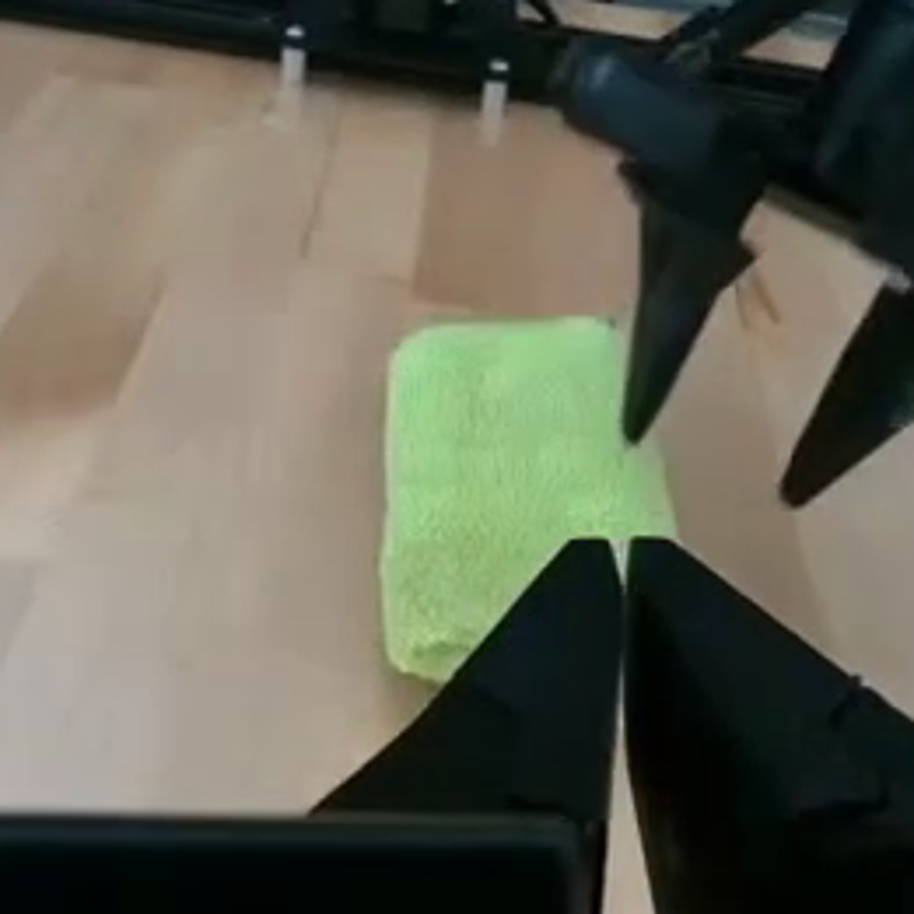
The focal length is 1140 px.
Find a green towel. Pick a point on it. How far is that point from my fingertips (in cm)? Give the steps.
Where the fingertips would meet: at (626, 595), depth: about 11.0 cm
Green towel: at (516, 471), depth: about 35.3 cm
Ahead = object depth - fingertip depth = 35.3 - 11.0 = 24.3 cm
Right of the fingertips: about -1.2 cm
Down from the fingertips: about 0.4 cm
Distance = sqrt(ahead^2 + right^2 + down^2) = sqrt(24.3^2 + (-1.2)^2 + 0.4^2) = 24.3 cm
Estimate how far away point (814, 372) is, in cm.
47.2
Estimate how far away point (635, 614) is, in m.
0.09
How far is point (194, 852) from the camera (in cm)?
3.5
